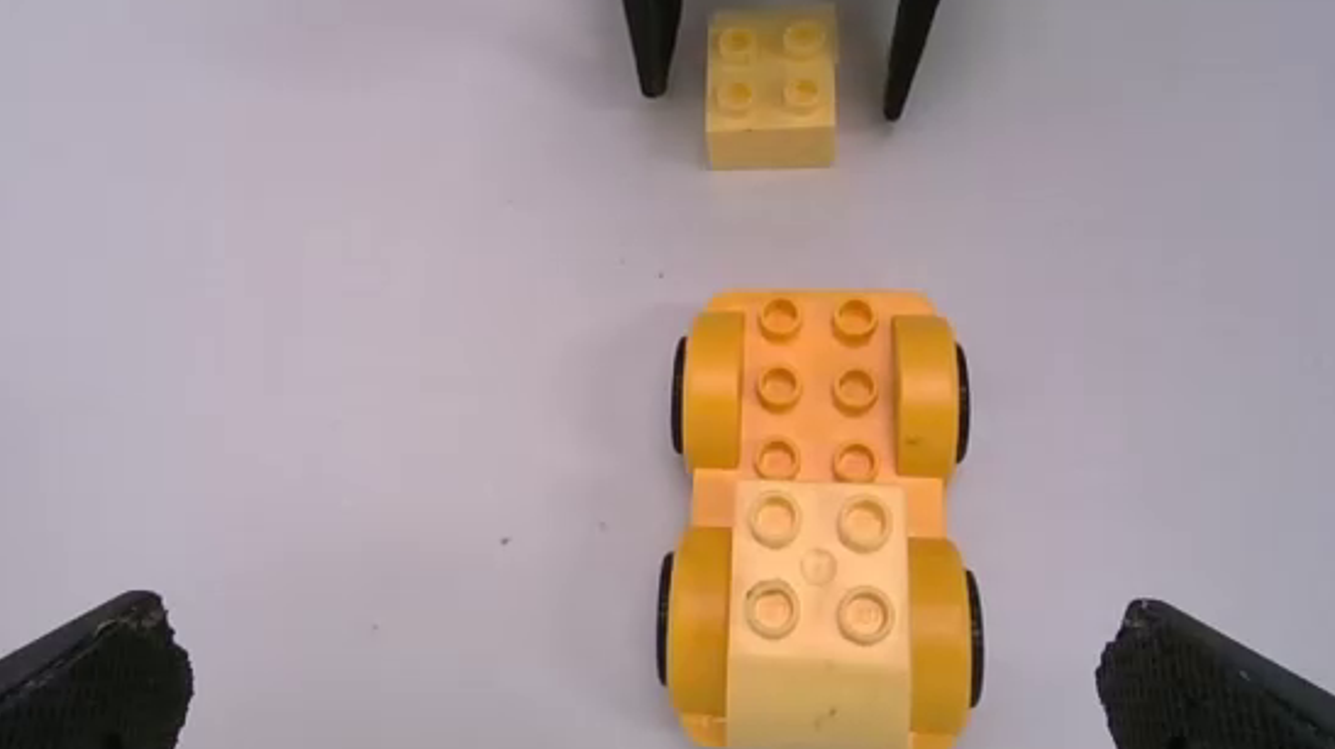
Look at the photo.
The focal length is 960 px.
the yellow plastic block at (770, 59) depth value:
9 inches
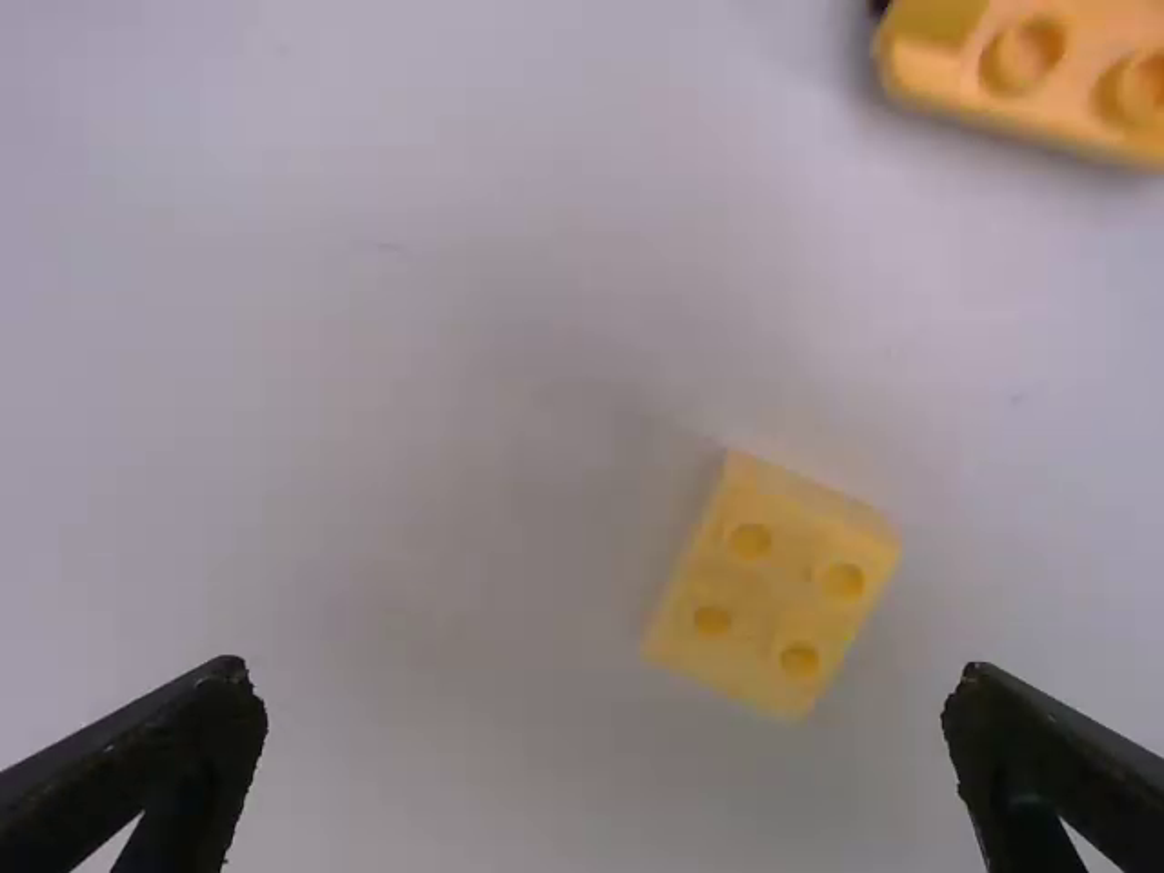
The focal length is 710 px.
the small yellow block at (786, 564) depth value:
5 inches
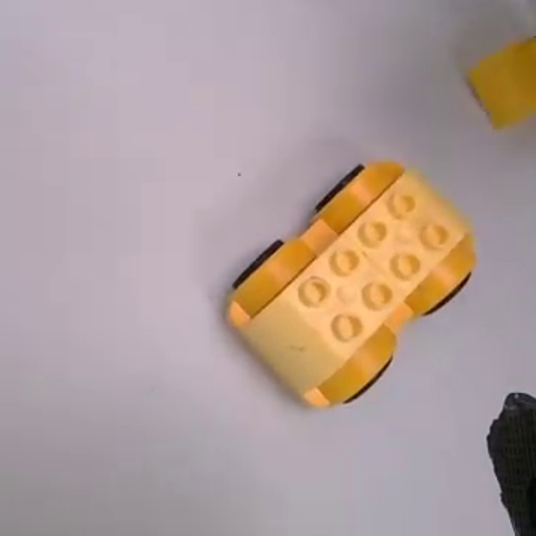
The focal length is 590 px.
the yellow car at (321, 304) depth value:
8 inches
